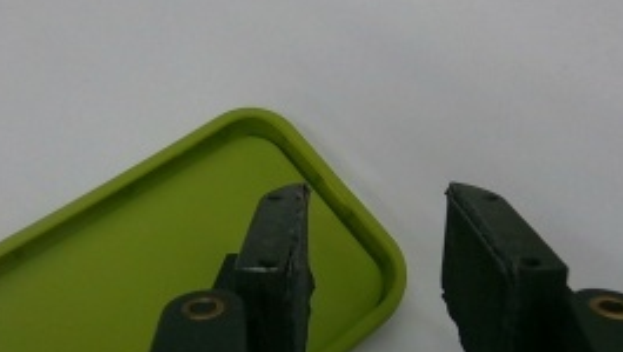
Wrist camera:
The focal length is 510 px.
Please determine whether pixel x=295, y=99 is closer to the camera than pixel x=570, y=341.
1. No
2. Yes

1

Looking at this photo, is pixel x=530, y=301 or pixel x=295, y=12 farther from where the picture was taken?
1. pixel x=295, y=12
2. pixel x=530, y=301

1

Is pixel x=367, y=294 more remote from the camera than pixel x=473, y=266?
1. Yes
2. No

1

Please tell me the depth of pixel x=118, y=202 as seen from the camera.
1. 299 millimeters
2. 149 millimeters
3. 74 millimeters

2

